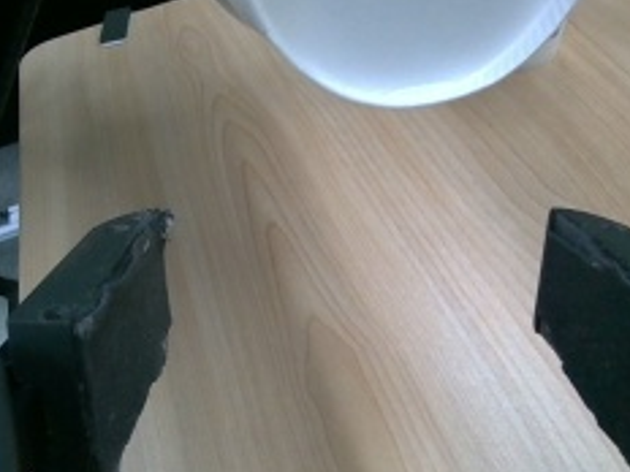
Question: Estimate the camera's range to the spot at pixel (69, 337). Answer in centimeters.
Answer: 6.6cm

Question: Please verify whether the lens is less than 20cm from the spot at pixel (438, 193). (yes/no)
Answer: No

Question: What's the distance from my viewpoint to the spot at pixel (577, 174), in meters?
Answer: 0.280m

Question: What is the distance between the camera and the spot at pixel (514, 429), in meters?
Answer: 0.210m

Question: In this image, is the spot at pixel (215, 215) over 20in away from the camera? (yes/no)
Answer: No

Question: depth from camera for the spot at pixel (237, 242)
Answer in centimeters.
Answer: 28.3cm

